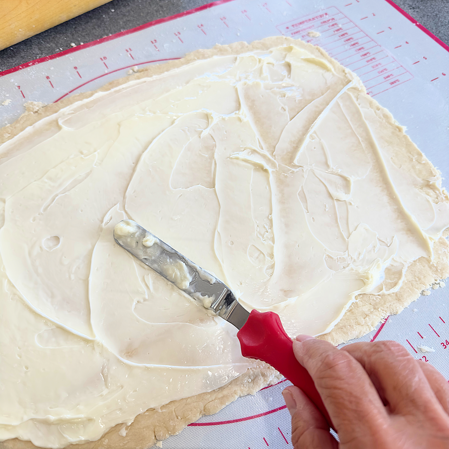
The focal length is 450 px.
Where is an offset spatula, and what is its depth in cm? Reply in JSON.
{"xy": [223, 304], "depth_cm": 29.8}
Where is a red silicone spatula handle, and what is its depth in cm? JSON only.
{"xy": [277, 352], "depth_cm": 26.1}
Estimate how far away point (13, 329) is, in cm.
29.1
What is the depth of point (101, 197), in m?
0.34
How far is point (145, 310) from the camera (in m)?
0.31
